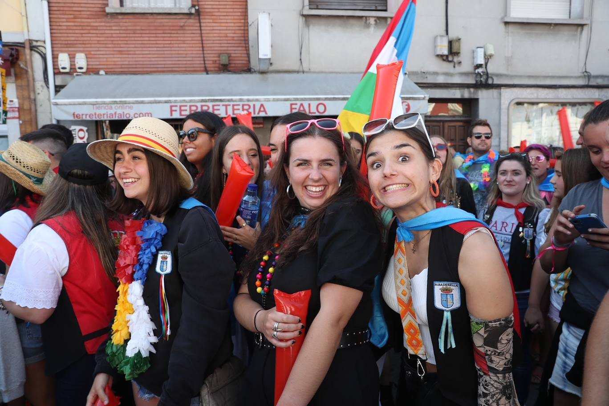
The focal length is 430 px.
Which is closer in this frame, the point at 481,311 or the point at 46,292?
the point at 481,311

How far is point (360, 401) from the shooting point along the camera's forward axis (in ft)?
5.71

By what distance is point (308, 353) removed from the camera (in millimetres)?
1625

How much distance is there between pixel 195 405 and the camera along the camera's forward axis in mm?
1948

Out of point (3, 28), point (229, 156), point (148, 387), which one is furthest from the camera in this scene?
point (3, 28)

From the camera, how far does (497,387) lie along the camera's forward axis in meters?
1.63

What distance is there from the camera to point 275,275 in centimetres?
186

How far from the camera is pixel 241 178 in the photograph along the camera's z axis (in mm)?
2475

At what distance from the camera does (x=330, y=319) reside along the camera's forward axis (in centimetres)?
163

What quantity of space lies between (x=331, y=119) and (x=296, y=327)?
101 centimetres

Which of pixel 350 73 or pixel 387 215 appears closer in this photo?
pixel 387 215

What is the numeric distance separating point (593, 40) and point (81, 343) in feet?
39.3

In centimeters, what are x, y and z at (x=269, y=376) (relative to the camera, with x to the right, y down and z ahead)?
(-15, 74, 183)

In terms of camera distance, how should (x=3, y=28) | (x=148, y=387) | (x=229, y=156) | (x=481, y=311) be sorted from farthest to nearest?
(x=3, y=28) > (x=229, y=156) > (x=148, y=387) > (x=481, y=311)

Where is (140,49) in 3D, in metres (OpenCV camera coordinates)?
(-3.39, -3.18, 8.82)

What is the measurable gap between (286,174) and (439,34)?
860cm

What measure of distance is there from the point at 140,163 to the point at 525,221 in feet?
10.7

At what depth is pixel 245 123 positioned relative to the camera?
13.2ft

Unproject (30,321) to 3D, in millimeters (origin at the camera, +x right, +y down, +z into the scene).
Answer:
(-1388, 601, 2162)

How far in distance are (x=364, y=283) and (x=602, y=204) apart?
1550mm

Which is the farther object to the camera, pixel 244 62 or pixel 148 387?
pixel 244 62

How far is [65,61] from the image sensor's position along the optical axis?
8508 mm

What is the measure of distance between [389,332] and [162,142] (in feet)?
4.68
